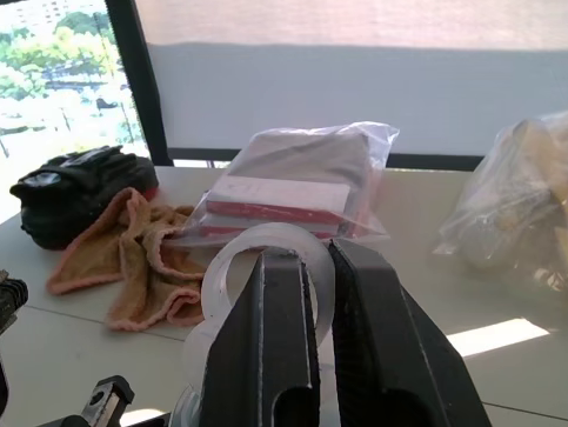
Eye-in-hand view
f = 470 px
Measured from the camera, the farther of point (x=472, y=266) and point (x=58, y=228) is point (x=58, y=228).
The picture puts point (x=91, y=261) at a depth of 54.2 centimetres.
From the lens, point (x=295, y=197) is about 54.5 centimetres away.
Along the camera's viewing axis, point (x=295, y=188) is 56.4 centimetres out.
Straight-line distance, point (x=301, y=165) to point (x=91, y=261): 28.9 centimetres.
